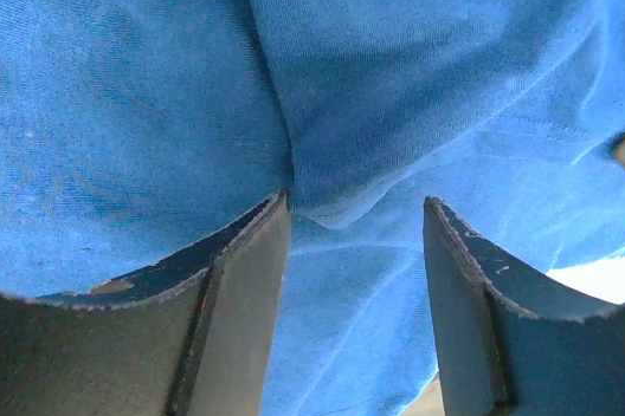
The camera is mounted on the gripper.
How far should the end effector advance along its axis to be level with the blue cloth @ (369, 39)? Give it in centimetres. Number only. 3.2
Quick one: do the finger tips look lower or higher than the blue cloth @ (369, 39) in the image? lower
